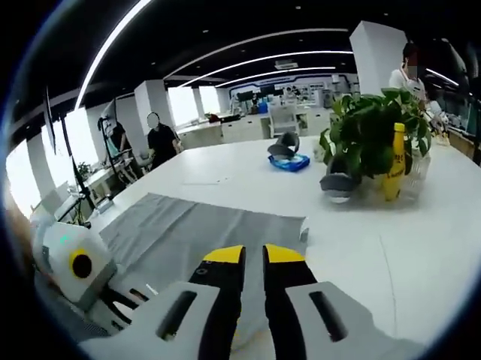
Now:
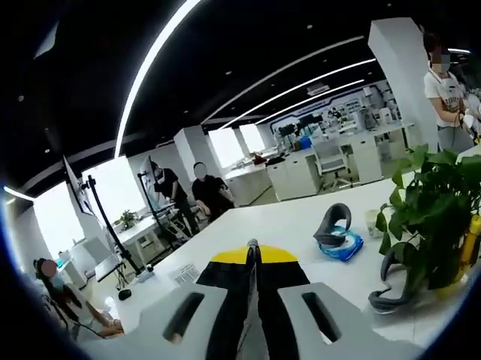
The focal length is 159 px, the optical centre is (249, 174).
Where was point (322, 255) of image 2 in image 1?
[273, 168]
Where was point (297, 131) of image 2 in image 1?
[255, 100]
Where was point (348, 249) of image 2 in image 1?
[296, 162]
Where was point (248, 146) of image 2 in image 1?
[204, 107]
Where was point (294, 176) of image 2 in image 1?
[247, 135]
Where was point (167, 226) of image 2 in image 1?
[121, 175]
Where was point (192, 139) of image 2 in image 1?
[152, 92]
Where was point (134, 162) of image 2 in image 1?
[92, 114]
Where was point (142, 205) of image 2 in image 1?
[95, 159]
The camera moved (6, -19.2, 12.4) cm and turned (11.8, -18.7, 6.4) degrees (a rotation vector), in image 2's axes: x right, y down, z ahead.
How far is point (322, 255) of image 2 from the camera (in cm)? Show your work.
In image 1: (273, 168)
Lens distortion: too large to triangulate
Estimated depth: about 44.4 cm
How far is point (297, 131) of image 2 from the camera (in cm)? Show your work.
In image 1: (255, 100)
Lens distortion: too large to triangulate
Estimated depth: about 509.7 cm
